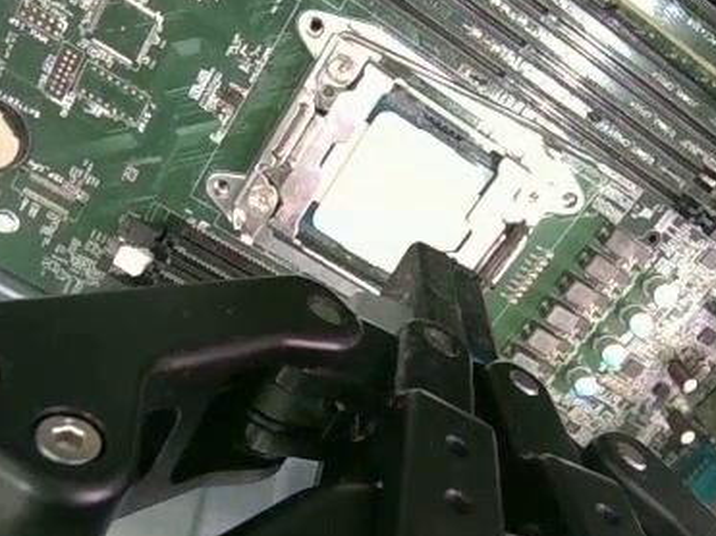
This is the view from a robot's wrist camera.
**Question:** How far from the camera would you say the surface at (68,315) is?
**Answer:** 0.09 metres

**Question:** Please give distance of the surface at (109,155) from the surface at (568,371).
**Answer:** 0.17 metres

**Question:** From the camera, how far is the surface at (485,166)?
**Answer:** 0.24 metres

